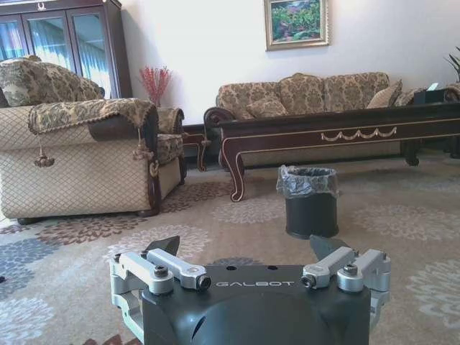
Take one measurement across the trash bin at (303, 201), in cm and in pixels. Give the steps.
Physical size ≈ 20.0 cm
Edges: (285, 202), (336, 201)
Size in pixels = sqrt((336 - 285)^2 + (202 - 201)^2) = 51 px
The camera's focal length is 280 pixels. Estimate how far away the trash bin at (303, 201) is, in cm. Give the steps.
Depth = focal length * physical size / size in pixels = 280 * 20.0 / 51 = 109.8 cm
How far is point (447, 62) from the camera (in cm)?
356.4
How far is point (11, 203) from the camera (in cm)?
161.4
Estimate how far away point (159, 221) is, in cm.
156.8
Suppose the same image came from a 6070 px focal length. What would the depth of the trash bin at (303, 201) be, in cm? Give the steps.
Depth = focal length * physical size / size in pixels = 6070 * 20.0 / 51 = 2380.4 cm
